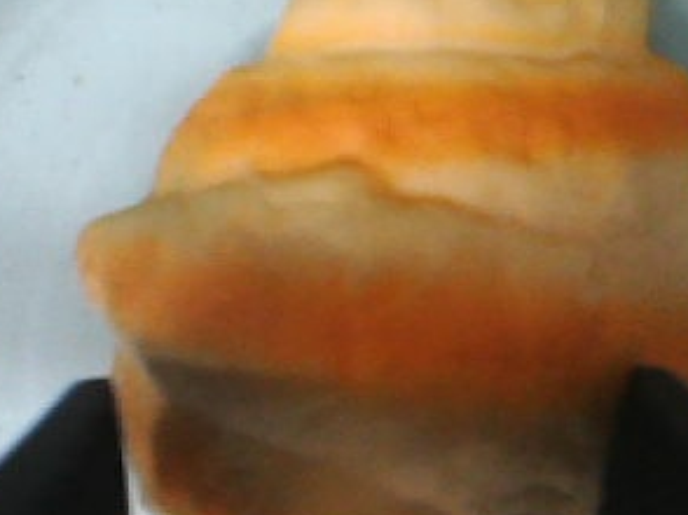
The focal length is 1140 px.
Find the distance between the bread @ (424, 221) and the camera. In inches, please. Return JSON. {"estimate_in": 4.8}
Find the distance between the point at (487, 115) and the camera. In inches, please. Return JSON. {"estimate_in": 4.9}
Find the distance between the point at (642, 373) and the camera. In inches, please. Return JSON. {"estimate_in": 4.6}
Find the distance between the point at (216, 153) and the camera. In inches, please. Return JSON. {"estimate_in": 5.1}
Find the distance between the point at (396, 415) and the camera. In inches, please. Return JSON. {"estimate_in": 4.7}
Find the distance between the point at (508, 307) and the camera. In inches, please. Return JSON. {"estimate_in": 4.8}
